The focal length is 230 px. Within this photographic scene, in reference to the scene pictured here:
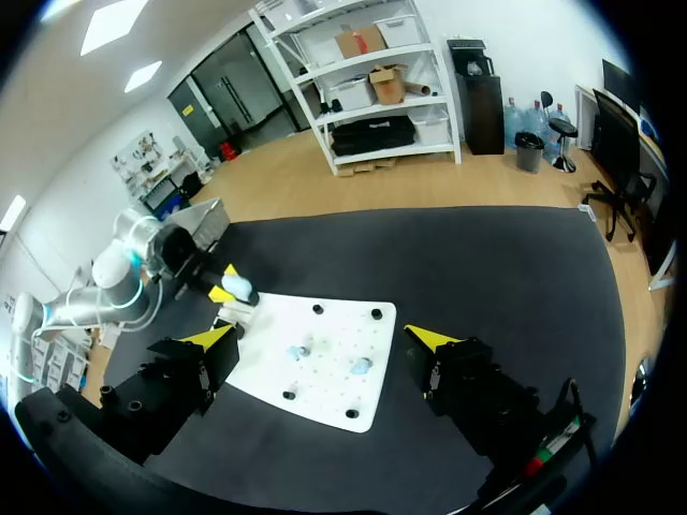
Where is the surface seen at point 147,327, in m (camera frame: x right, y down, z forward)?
(-0.491, 0.209, 0.443)

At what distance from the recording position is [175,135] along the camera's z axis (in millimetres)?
3498

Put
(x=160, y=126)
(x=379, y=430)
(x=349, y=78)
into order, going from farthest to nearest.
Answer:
1. (x=160, y=126)
2. (x=349, y=78)
3. (x=379, y=430)

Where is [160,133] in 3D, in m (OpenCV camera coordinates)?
(-3.399, -2.367, 3.182)

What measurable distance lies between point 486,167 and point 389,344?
1.827 meters

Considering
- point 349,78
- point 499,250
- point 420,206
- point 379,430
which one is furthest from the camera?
point 349,78

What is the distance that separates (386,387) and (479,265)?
0.193m

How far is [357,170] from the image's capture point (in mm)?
1953

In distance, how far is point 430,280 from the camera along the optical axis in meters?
0.274

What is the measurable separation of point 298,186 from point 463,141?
1722 mm

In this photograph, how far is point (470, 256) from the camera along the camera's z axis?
26.8 cm

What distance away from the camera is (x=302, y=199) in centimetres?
202.1

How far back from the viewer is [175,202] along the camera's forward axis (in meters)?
3.124

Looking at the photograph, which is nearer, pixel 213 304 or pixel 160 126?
pixel 213 304

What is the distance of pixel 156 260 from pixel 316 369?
315 mm

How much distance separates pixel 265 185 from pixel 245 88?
2178 millimetres

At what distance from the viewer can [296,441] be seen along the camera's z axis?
19.4 centimetres

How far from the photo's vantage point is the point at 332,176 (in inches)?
82.56

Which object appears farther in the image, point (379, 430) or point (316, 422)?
point (316, 422)

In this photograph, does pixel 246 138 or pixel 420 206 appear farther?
pixel 246 138

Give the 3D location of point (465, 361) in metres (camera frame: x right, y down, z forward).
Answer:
(0.049, 0.040, 0.064)

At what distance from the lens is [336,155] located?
6.575 feet

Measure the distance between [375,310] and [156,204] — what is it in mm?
4223
